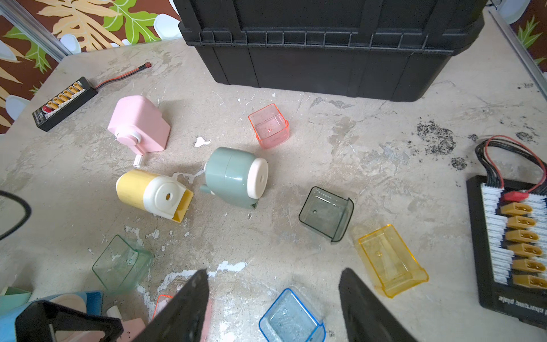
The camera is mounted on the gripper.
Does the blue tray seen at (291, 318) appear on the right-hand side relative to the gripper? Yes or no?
Yes.
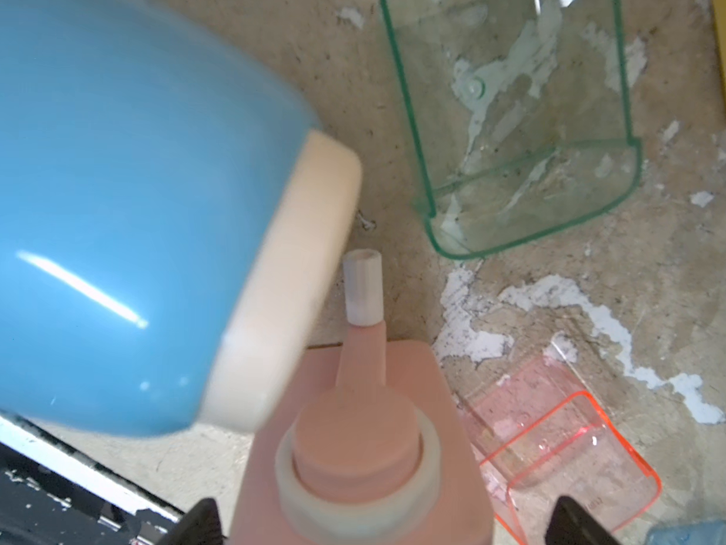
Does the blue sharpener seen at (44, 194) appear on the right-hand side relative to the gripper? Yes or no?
No.
